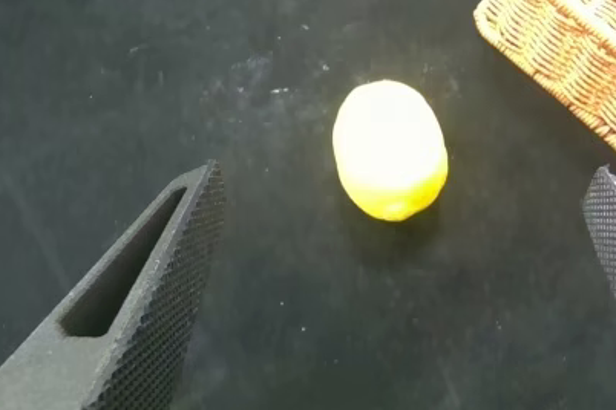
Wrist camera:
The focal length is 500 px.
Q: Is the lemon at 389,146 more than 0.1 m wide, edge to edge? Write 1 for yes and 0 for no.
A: 0
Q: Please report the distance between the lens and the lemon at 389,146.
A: 262 mm
